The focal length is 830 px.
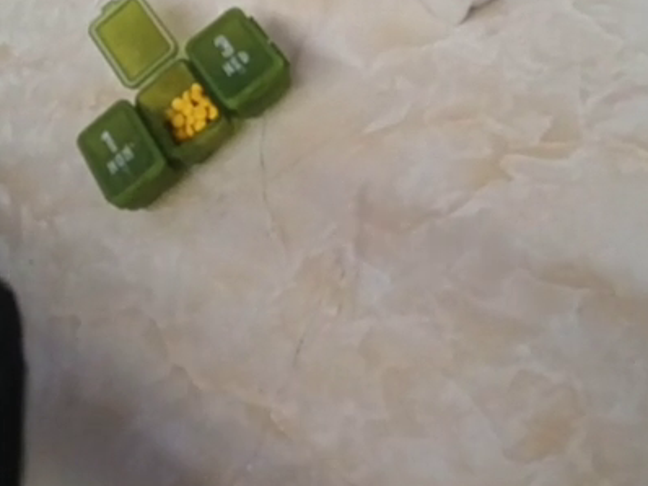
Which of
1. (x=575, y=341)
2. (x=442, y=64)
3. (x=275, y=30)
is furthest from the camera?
(x=275, y=30)

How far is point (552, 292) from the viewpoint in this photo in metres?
0.27

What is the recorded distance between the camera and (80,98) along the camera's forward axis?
0.38 meters

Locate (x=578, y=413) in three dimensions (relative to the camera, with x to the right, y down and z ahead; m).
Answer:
(0.082, 0.055, 0.257)

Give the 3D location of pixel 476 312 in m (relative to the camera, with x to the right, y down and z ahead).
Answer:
(0.052, 0.024, 0.280)

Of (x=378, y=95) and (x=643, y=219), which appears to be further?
(x=378, y=95)

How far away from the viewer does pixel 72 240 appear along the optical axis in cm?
35.2

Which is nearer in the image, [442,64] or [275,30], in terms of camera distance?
[442,64]

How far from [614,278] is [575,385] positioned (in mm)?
38

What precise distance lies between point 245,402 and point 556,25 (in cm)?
18.3

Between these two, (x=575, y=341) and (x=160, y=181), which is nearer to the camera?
(x=575, y=341)

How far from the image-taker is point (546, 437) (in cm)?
25.9

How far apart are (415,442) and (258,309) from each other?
0.258 feet

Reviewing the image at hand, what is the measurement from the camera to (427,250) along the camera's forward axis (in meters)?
0.29

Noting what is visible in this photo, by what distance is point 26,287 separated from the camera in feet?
1.16

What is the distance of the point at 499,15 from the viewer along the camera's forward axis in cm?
31.3

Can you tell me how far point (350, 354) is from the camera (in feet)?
0.95

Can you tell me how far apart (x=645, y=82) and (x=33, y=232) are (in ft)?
0.86

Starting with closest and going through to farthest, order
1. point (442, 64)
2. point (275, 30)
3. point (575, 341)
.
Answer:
point (575, 341) → point (442, 64) → point (275, 30)

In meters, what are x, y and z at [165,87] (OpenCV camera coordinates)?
(-0.066, -0.065, 0.341)

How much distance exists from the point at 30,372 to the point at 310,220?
0.14 m

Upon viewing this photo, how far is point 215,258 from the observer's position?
1.059ft
